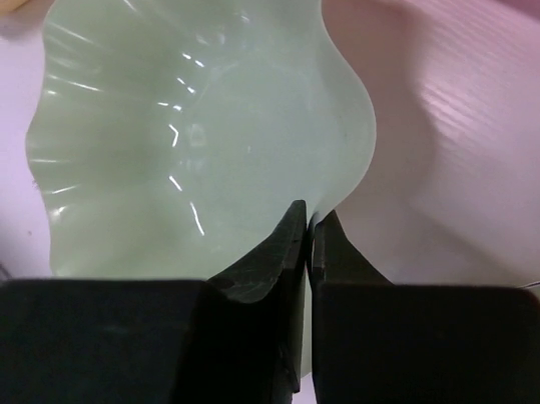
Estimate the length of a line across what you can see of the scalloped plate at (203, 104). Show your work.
True size ≈ 17.8 cm
Edges: (40, 100), (369, 100)
Apparent size = 369 − 40 = 329 px
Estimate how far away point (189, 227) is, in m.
0.242
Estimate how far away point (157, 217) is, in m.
0.240
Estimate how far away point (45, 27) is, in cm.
20.6
